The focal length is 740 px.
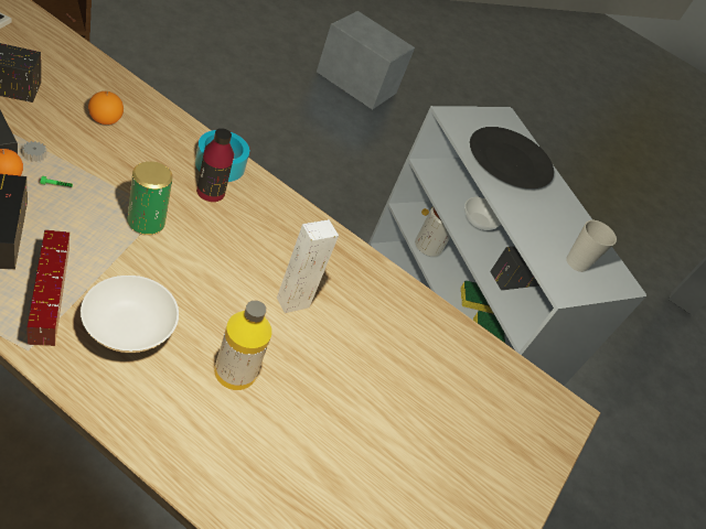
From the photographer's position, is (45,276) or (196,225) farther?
(196,225)

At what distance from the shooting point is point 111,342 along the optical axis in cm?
114.8

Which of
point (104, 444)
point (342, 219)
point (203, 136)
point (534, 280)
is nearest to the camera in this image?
point (104, 444)

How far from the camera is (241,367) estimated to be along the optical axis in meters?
1.118

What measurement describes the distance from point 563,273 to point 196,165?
819 millimetres

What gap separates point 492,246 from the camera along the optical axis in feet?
6.240

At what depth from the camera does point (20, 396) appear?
6.622 feet

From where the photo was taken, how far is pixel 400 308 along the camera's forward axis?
1382 millimetres

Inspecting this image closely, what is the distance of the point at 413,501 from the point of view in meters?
1.127

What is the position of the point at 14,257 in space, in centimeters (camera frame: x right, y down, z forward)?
(-53.3, -1.1, 117.1)

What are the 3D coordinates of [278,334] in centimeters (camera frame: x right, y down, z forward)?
(-12.6, 11.9, 126.0)

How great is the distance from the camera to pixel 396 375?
4.187 ft

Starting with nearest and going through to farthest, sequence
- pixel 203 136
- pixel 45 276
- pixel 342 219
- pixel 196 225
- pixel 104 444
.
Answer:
pixel 104 444
pixel 45 276
pixel 196 225
pixel 203 136
pixel 342 219

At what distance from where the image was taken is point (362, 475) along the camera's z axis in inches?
44.55

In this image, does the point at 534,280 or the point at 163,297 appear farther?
the point at 534,280

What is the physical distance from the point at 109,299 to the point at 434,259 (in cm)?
107.3

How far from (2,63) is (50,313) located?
1.878 ft

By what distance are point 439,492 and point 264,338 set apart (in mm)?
365

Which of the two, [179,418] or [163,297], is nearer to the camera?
[179,418]

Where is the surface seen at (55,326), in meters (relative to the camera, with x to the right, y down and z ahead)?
(-0.437, 0.092, 1.093)

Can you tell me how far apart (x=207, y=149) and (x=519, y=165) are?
33.39 inches

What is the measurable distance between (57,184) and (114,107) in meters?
0.207

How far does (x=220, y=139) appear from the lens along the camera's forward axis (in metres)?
1.324
